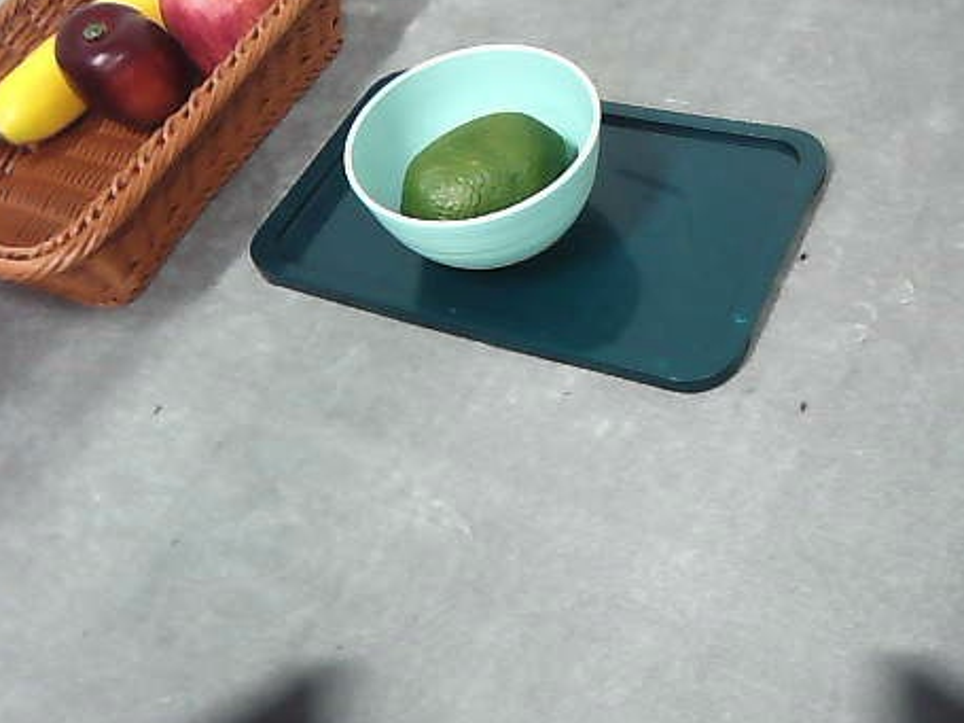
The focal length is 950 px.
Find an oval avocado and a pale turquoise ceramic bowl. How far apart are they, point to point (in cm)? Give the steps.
Oval avocado: at (482, 166), depth ~ 43.7 cm
Pale turquoise ceramic bowl: at (471, 238), depth ~ 41.2 cm
Offset in the image plane ~ 3.9 cm
Depth offset = 43.7 - 41.2 = 2.5 cm
Distance = sqrt(offset in the image plane**2 + depth offset**2) = sqrt(3.9**2 + 2.5**2) = 4.6 cm
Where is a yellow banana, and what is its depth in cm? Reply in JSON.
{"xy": [45, 79], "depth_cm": 52.6}
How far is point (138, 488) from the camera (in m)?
0.433
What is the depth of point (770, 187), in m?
0.468
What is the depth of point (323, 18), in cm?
55.7
